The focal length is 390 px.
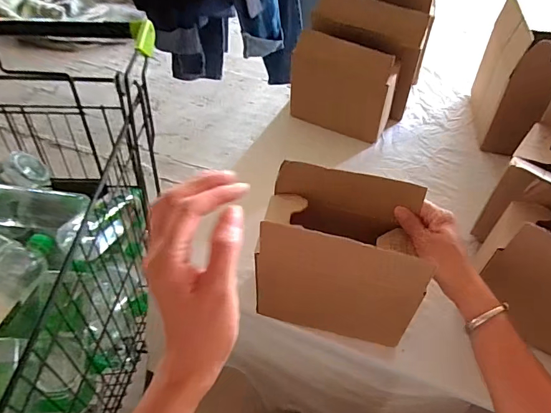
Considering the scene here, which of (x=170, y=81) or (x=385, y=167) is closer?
(x=385, y=167)

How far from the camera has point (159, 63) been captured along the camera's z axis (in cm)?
255.9

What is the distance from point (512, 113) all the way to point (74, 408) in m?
0.899

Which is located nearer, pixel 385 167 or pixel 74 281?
pixel 74 281

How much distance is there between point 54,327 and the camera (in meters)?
0.536

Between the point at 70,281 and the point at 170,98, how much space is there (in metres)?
1.800

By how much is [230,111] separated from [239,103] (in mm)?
90

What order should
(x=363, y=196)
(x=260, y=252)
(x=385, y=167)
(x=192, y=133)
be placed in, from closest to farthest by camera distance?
(x=260, y=252), (x=363, y=196), (x=385, y=167), (x=192, y=133)

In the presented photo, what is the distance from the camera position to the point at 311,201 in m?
0.496

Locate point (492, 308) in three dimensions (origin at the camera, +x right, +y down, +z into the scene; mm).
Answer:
(236, 110, 383)

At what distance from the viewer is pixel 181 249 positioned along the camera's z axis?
28.0cm

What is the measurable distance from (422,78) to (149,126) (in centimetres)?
65.9

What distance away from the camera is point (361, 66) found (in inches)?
29.01

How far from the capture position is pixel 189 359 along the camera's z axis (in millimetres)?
283

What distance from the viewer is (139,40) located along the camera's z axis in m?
0.731

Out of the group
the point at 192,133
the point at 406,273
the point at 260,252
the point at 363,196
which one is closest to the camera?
the point at 406,273

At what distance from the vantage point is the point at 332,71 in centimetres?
77.2

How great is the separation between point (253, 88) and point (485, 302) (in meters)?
2.135

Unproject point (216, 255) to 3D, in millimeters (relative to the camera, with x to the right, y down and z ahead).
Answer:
(-40, 36, 281)

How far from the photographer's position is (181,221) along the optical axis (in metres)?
0.284

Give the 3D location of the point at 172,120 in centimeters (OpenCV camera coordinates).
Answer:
(-48.6, -41.1, 209.6)

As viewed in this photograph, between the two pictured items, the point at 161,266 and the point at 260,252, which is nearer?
the point at 161,266

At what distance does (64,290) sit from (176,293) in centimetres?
35.9
